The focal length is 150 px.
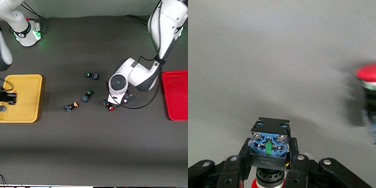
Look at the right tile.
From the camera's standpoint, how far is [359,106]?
0.575 feet

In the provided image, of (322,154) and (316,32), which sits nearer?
(316,32)

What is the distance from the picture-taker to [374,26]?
14.7cm

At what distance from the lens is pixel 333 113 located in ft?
0.61

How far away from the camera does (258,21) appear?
169 mm

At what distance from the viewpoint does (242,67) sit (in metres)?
0.19

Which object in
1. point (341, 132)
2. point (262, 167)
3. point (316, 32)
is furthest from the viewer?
point (341, 132)

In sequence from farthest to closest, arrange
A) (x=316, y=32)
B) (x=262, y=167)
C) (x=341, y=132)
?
(x=341, y=132)
(x=316, y=32)
(x=262, y=167)

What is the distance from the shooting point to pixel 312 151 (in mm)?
210

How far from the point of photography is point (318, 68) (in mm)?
172

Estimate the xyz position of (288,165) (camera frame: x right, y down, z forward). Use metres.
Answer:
(0.006, 0.061, 0.129)

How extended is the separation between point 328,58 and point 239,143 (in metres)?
0.18

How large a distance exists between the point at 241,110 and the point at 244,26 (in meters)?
0.11

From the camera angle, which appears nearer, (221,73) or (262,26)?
(262,26)

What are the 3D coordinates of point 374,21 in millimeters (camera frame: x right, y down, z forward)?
(88, -70, 146)

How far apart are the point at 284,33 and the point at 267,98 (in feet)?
0.27

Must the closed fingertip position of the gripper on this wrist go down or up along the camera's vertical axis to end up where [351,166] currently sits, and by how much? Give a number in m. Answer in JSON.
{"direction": "down", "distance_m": 0.035}

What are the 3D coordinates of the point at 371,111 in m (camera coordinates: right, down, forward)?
(0.084, 0.017, 0.142)

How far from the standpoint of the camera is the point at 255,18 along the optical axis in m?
0.17

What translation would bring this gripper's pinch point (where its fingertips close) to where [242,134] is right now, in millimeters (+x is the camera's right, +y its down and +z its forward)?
(-49, -3, 64)

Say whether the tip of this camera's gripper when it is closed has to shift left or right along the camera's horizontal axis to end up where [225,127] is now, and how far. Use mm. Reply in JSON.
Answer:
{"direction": "left", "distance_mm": 75}

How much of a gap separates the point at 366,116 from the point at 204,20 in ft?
0.70

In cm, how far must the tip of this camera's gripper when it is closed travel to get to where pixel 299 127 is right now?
5.5

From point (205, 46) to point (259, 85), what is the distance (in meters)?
0.09

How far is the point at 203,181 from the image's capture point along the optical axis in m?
0.10

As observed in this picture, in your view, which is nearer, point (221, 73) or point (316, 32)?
point (316, 32)

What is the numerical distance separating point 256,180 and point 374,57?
0.554 ft
